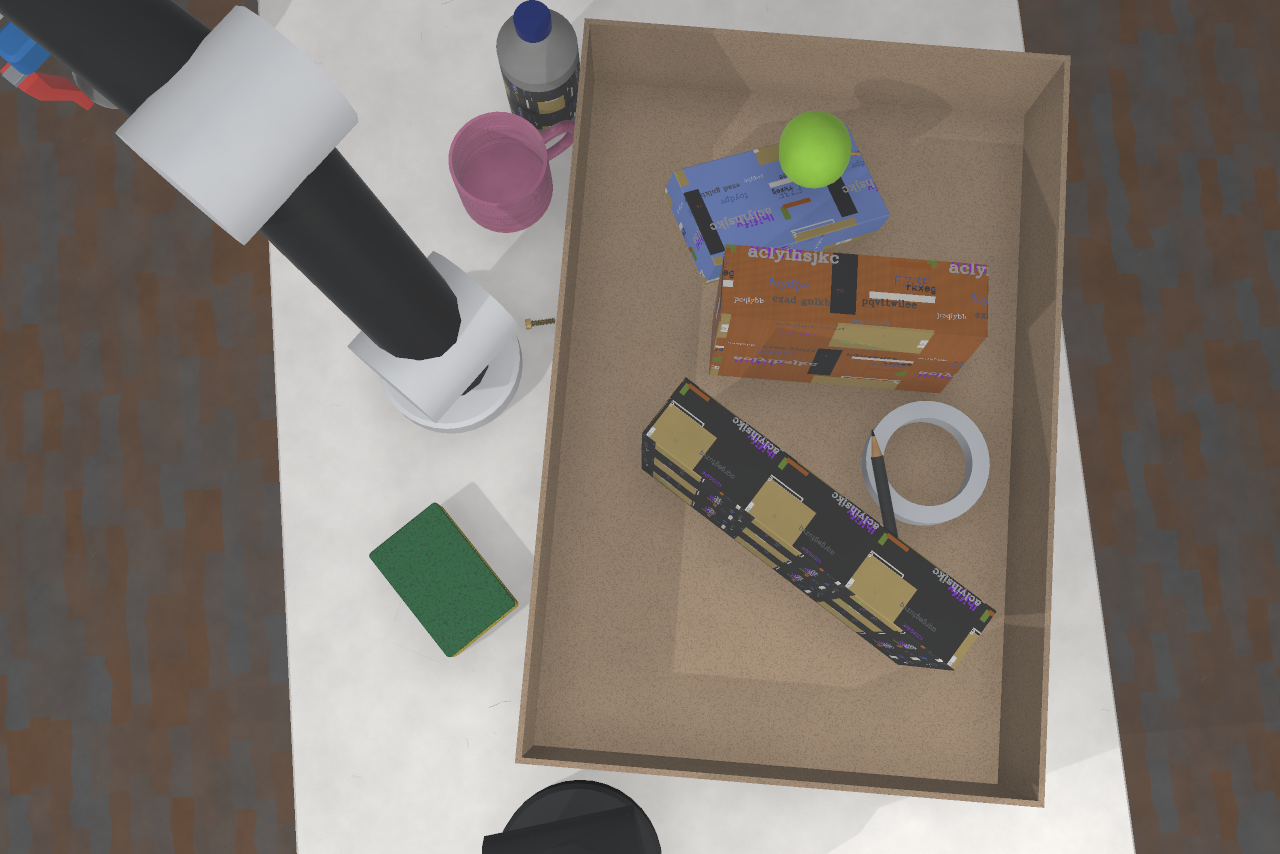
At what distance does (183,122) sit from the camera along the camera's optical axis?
0.745 meters

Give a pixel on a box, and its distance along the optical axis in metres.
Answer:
[769,207], 1.136 metres

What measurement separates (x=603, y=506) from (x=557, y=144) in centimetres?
32.3

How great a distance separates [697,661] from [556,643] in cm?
12.1

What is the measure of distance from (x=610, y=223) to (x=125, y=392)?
0.949 metres

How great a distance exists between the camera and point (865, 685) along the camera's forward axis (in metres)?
1.142

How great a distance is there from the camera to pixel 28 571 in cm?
181.4

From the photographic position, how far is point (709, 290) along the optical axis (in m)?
1.195

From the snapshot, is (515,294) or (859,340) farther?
(515,294)

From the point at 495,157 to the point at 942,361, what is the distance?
1.436 ft

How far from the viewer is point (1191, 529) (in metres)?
1.823

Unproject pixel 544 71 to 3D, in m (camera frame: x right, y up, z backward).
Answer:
(-0.078, 0.290, -1.098)

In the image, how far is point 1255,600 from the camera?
5.932ft

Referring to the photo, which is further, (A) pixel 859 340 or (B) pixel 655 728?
(B) pixel 655 728

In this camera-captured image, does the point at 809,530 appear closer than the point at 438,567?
Yes

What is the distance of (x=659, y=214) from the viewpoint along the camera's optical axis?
1.205 metres

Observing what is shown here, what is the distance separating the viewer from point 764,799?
44.50 inches

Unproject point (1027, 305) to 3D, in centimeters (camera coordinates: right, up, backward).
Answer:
(33.3, 10.4, -115.7)
